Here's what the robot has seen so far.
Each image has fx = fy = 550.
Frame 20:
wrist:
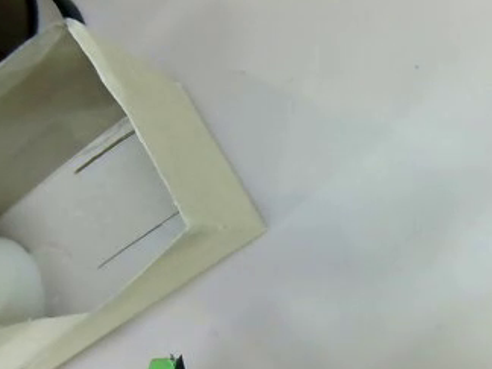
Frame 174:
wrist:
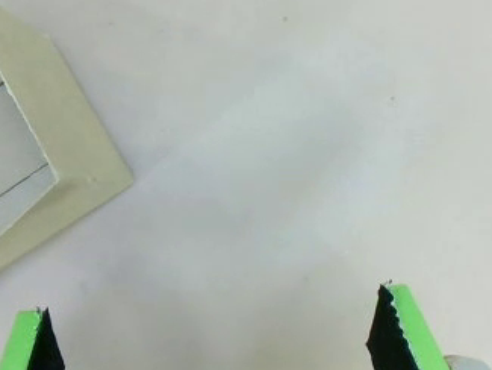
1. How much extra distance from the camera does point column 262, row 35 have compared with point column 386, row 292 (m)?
Just about 0.111 meters.
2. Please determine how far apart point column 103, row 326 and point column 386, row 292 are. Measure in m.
My estimate is 0.149 meters.
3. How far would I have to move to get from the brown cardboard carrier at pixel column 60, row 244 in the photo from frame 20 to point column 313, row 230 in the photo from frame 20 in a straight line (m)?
Estimated: 0.129 meters.
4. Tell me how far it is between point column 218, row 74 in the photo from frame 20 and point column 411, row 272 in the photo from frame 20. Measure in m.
~0.127 meters
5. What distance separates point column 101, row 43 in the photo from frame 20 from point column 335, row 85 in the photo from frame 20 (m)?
It comes to 0.110 meters.
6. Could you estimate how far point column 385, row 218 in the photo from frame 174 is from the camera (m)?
0.234 meters from the camera.
